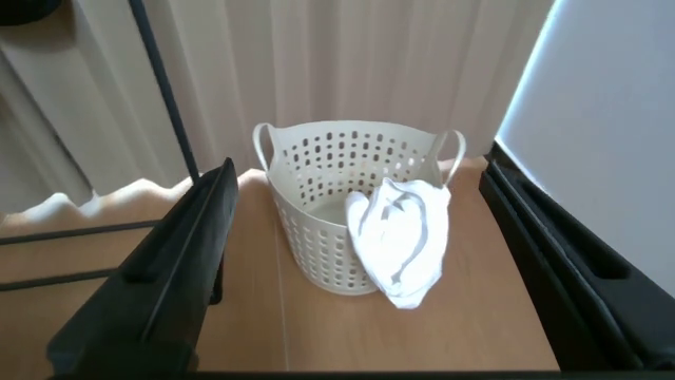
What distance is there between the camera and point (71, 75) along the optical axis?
0.873m

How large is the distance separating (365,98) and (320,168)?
266 millimetres

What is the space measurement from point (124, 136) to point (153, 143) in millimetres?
85

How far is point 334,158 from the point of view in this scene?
3.245 ft

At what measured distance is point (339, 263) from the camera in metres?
0.755

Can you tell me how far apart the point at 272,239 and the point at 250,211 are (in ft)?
0.470

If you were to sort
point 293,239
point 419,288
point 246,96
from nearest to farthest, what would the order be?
1. point 419,288
2. point 293,239
3. point 246,96

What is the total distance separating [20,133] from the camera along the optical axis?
919 millimetres

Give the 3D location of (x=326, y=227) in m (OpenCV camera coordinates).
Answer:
(-0.012, 0.070, 0.668)

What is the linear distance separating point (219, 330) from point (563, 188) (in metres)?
1.046

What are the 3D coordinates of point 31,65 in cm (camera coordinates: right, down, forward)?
(-73.1, -30.6, 81.9)

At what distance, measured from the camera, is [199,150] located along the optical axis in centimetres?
107.6

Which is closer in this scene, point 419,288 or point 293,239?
point 419,288

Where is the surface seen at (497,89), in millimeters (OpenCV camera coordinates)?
(555, -346, 1137)

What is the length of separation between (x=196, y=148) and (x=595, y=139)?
44.95 inches

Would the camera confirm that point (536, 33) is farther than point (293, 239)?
Yes

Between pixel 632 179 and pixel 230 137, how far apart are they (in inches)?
42.84

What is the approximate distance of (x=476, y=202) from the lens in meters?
1.185

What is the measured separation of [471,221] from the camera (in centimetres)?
112.1

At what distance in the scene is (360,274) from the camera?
78.6cm

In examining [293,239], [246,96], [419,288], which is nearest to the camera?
[419,288]

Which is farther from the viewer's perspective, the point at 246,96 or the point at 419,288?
the point at 246,96

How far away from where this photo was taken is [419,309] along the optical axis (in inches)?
34.65
